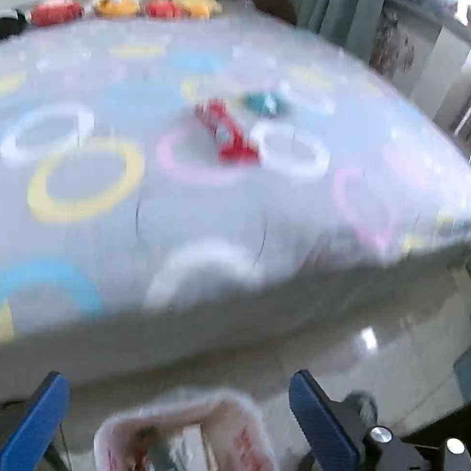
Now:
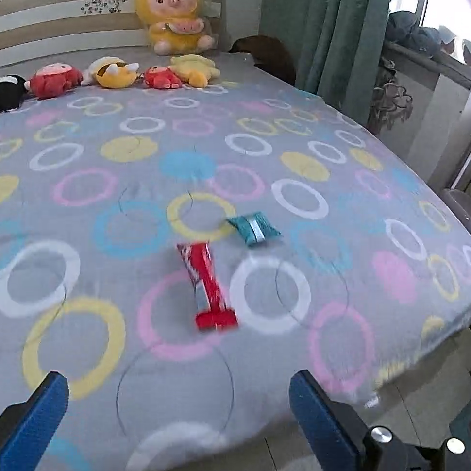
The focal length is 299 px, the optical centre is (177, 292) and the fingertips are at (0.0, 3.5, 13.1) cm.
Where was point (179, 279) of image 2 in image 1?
[195, 133]
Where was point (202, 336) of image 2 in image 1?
[226, 169]
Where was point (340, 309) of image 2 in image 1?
[358, 176]
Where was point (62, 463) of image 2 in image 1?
[65, 299]
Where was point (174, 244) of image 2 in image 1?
[190, 105]
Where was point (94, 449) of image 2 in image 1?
[107, 273]
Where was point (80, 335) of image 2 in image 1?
[95, 165]
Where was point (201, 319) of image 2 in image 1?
[224, 155]
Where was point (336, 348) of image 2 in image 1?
[360, 206]
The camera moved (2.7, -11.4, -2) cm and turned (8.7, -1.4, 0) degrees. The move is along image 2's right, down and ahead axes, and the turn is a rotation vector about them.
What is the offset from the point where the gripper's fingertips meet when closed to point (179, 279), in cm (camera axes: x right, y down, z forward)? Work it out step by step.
Same point in image 1: (195, 133)
Lens distortion: too large to triangulate
Depth by eye ≈ 32.7 cm
Right of the camera = (x − centre x) × depth / focal length = (179 − 177) × 32.7 / 299 = 0.2 cm
Down from the camera = (y − centre y) × depth / focal length = (279 − 292) × 32.7 / 299 = -1.4 cm
From the fingertips = (right, down, depth) − fingertips = (0.2, -1.4, 32.7) − (0.0, 3.5, 13.1) = (0.2, -4.9, 19.6) cm
Would closing now pinch that exact spot? no
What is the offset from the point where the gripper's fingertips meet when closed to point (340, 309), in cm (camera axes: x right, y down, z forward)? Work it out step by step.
Same point in image 1: (358, 176)
Lens distortion: too large to triangulate
Depth by eye ≈ 31.7 cm
Right of the camera ≈ 19.3 cm
Down from the camera ≈ 2.1 cm
From the fingertips = (right, down, depth) − fingertips = (19.3, 2.1, 31.7) − (0.0, 3.5, 13.1) = (19.3, -1.4, 18.6) cm
Would closing now pinch that exact spot? no
